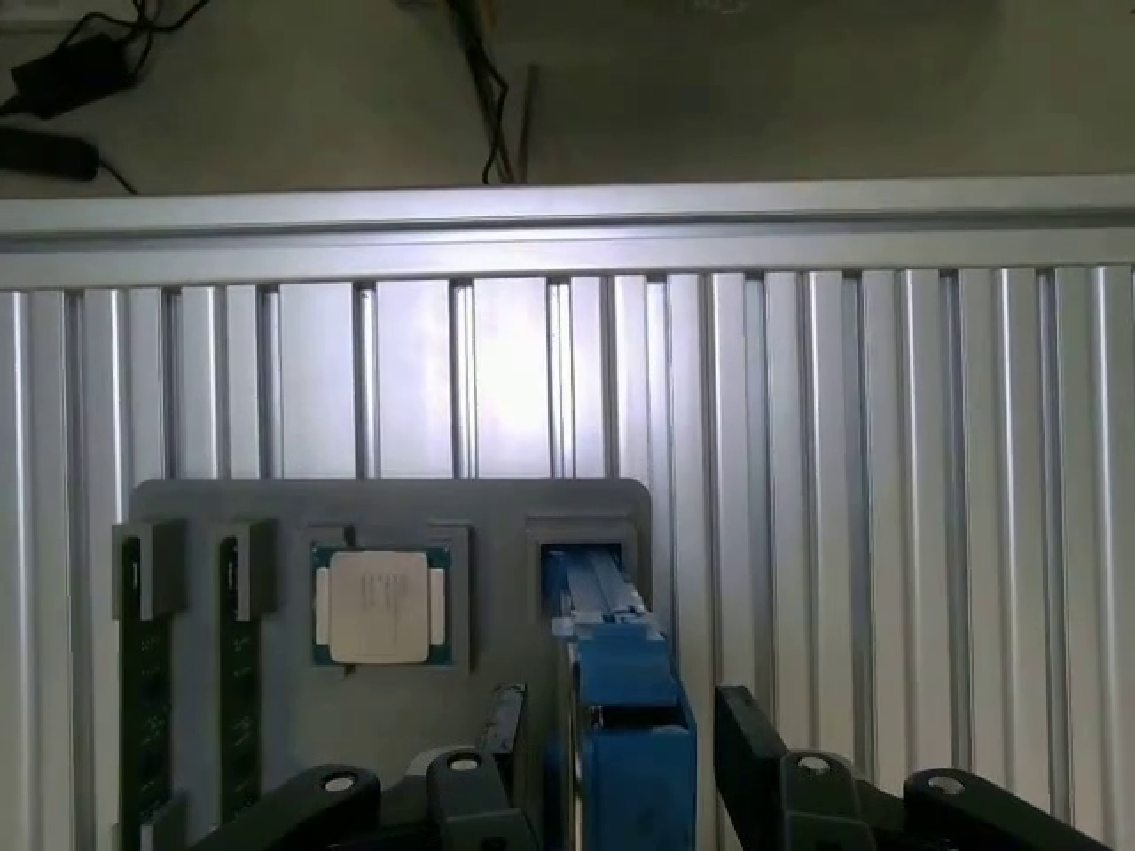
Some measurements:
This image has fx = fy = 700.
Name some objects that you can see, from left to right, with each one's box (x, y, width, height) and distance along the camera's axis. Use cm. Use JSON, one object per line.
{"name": "black power adapter", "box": [0, 34, 133, 85], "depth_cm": 111.8}
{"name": "green RAM module", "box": [117, 535, 55, 316], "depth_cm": 26.0}
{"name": "gray plastic tray", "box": [131, 480, 520, 360], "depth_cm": 27.3}
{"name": "green RAM module", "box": [218, 537, 43, 286], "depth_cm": 25.8}

